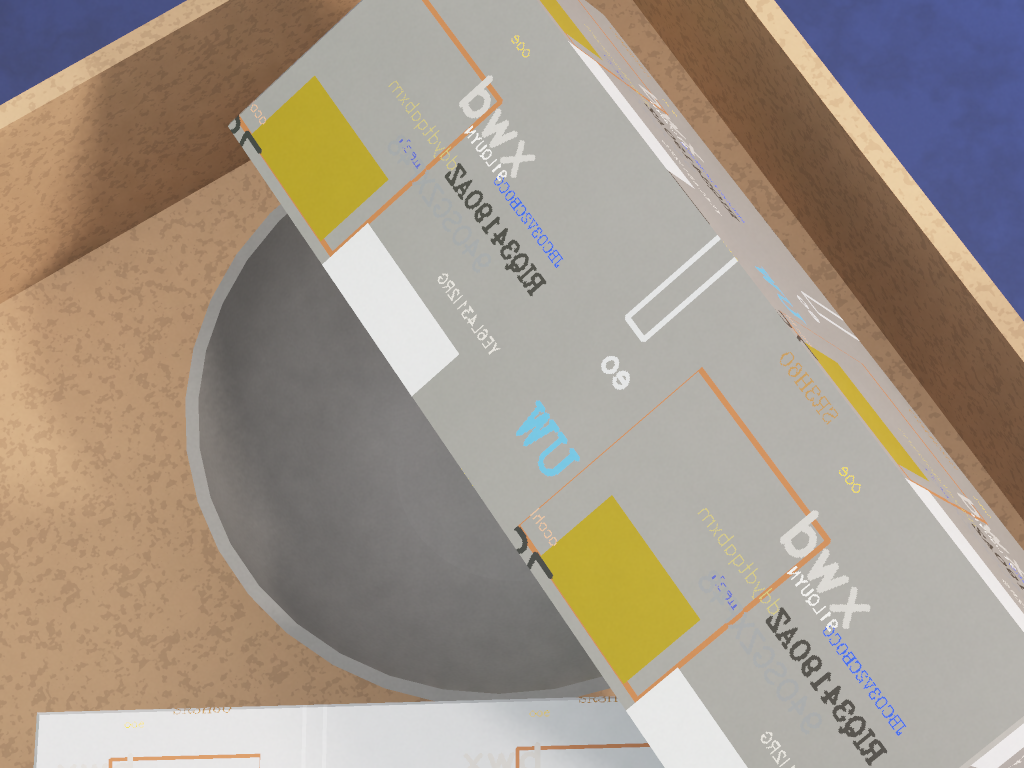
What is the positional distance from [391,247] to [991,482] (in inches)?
6.99

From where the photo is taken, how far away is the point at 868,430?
51.5cm

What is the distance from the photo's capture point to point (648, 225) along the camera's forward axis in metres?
0.54

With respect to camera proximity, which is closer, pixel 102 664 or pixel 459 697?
pixel 459 697

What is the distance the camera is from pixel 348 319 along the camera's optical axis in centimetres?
67.8

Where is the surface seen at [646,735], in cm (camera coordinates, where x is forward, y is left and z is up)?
(52.1, -2.5, -6.5)

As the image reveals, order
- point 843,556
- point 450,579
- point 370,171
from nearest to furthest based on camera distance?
point 843,556 → point 370,171 → point 450,579

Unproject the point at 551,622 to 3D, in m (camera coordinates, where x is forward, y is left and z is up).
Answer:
(0.654, -0.009, -0.055)

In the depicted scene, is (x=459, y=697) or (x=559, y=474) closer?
(x=559, y=474)

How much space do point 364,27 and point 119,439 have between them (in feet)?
0.50

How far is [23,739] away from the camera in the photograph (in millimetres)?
660

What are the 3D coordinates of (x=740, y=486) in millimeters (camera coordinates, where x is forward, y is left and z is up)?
(523, -42, -19)

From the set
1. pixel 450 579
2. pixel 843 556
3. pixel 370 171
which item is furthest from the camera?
pixel 450 579

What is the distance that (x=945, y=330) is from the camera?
638mm

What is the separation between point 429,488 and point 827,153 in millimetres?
124

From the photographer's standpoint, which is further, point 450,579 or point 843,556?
point 450,579

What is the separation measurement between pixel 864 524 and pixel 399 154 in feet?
0.42

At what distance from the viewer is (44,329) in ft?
2.30

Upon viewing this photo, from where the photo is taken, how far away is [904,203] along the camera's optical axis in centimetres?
61.8

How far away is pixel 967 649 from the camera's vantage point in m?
0.50

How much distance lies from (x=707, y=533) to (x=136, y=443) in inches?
8.17

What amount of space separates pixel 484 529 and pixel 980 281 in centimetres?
13.5

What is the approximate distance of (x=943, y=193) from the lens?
701 millimetres
